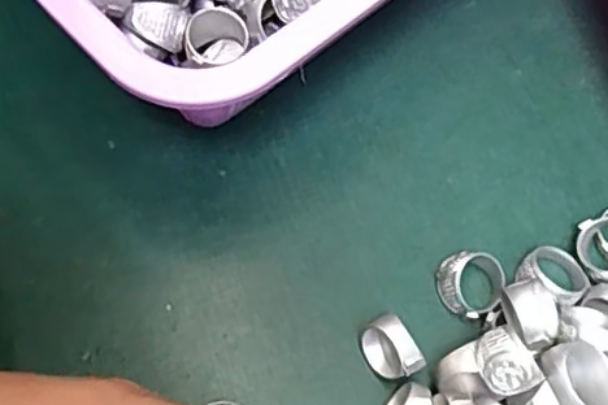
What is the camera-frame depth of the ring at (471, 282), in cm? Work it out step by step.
Edges: (471, 250), (471, 322)
Actual size across the view ≈ 2.9 cm
Apparent size = 322 − 250 = 72 px
Focal length ≈ 740 px
Depth = focal length × actual size ÷ apparent size = 740 × 2.9 ÷ 72 = 29.8 cm
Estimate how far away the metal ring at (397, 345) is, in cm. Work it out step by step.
Edges: (372, 321), (407, 379)
Actual size across the view ≈ 2.6 cm
Apparent size = √((407 − 372)² + (379 − 321)²) = 68 px
Depth = focal length × actual size ÷ apparent size = 740 × 2.6 ÷ 68 = 28.3 cm
